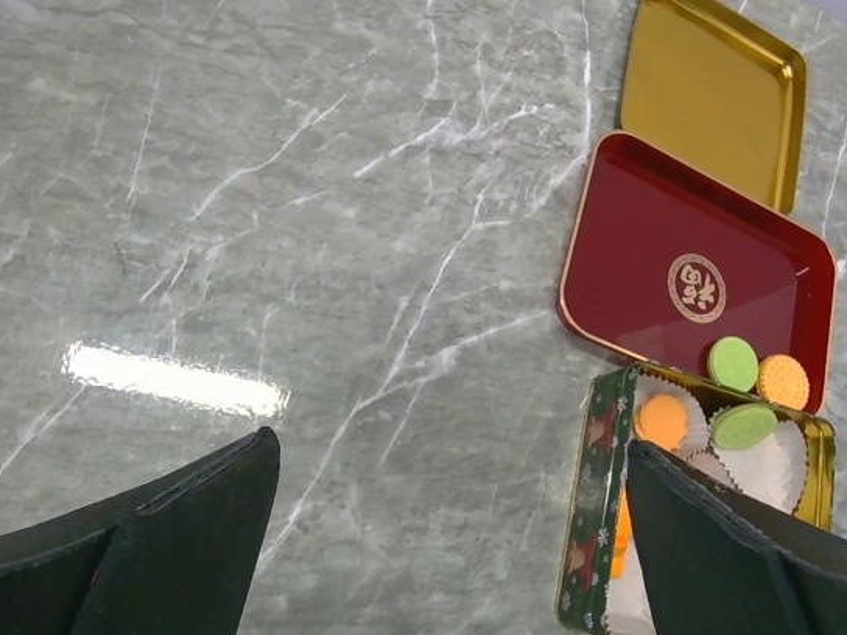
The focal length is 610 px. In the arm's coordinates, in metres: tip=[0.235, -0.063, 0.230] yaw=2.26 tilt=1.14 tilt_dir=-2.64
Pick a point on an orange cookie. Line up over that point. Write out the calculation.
Orange cookie: pixel (782, 380)
Going straight down, the gripper lands at: (322, 486)
Error right in the image ≈ 0.339 m
Error up in the image ≈ 0.089 m
Image right, in the arm's axes = (cos(yaw), sin(yaw)) = (cos(2.26), sin(2.26)) = (-0.636, 0.772)
Image up, in the arm's axes = (-sin(yaw), cos(yaw)) = (-0.772, -0.636)
Move = error right * image right + error up * image up = 0.339 * (-0.636, 0.772) + 0.089 * (-0.772, -0.636) = (-0.284, 0.205) m
New position = tip + move = (0.235, -0.063) + (-0.284, 0.205) = (-0.049, 0.142) m
Length of the move = sqrt((-0.284)^2 + 0.205^2) = 0.350 m
Lined up before the move (within 0.02 m)? 0.350 >= 0.02, so no
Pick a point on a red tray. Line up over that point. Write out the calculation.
Red tray: pixel (679, 263)
Going straight down, the gripper lands at: (322, 486)
Error right in the image ≈ 0.256 m
Error up in the image ≈ 0.175 m
Image right, in the arm's axes = (cos(yaw), sin(yaw)) = (cos(2.26), sin(2.26)) = (-0.636, 0.772)
Image up, in the arm's axes = (-sin(yaw), cos(yaw)) = (-0.772, -0.636)
Move = error right * image right + error up * image up = 0.256 * (-0.636, 0.772) + 0.175 * (-0.772, -0.636) = (-0.298, 0.086) m
New position = tip + move = (0.235, -0.063) + (-0.298, 0.086) = (-0.063, 0.023) m
Length of the move = sqrt((-0.298)^2 + 0.086^2) = 0.310 m
Lined up before the move (within 0.02 m)? 0.310 >= 0.02, so no
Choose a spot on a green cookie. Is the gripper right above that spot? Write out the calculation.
Green cookie: pixel (741, 427)
Going straight down, the gripper lands at: (322, 486)
Error right in the image ≈ 0.280 m
Error up in the image ≈ 0.047 m
Image right, in the arm's axes = (cos(yaw), sin(yaw)) = (cos(2.26), sin(2.26)) = (-0.636, 0.772)
Image up, in the arm's axes = (-sin(yaw), cos(yaw)) = (-0.772, -0.636)
Move = error right * image right + error up * image up = 0.280 * (-0.636, 0.772) + 0.047 * (-0.772, -0.636) = (-0.214, 0.186) m
New position = tip + move = (0.235, -0.063) + (-0.214, 0.186) = (0.021, 0.123) m
Length of the move = sqrt((-0.214)^2 + 0.186^2) = 0.284 m
Lined up (within 0.02 m)? 0.284 >= 0.02, so no
